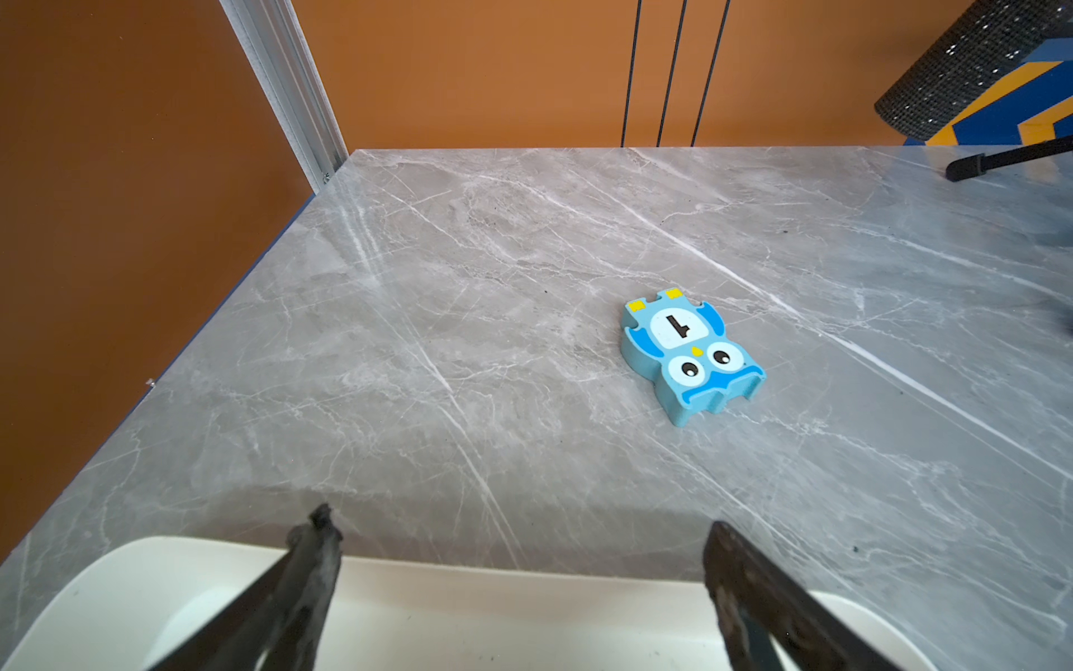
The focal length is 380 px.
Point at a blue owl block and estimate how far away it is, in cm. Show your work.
Position in the image: (679, 350)
Edge pixels: (644, 298), (725, 406)
Size in pixels = sqrt((725 - 644)^2 + (406 - 298)^2) = 135 px
Physical size ≈ 6.9 cm
Distance = focal length * physical size / size in pixels = 380 * 6.9 / 135 = 19.4 cm
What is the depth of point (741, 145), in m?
0.394
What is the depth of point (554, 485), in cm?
17.6
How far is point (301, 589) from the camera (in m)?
0.085
